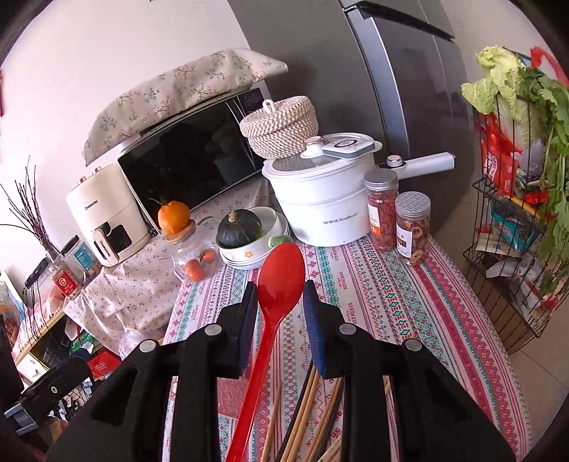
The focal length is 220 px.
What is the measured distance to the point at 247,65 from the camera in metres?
0.466

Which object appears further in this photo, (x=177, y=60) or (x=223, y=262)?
(x=177, y=60)

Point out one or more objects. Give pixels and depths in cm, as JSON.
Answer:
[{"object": "chopsticks", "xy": [305, 408], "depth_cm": 21.4}, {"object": "red plastic spoon", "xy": [275, 309], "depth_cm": 11.7}]

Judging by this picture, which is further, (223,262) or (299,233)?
(223,262)

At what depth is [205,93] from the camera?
1.498 ft

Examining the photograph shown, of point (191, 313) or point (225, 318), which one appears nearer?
point (225, 318)

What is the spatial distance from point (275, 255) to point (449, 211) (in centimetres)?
96.3

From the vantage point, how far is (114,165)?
0.512m

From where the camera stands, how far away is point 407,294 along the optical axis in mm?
298

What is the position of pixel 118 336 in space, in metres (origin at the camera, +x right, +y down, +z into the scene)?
(-0.621, 0.387, 0.602)

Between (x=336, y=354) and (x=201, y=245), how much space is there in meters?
0.478

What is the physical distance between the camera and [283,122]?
1.225 ft

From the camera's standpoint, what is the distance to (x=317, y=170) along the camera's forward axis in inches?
13.13

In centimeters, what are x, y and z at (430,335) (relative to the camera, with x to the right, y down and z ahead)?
(20.8, 14.0, 22.8)

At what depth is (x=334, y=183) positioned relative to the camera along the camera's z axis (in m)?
0.345

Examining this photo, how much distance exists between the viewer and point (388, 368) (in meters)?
0.063

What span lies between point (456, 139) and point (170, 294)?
1235 millimetres

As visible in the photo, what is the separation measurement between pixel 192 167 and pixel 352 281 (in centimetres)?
48.5
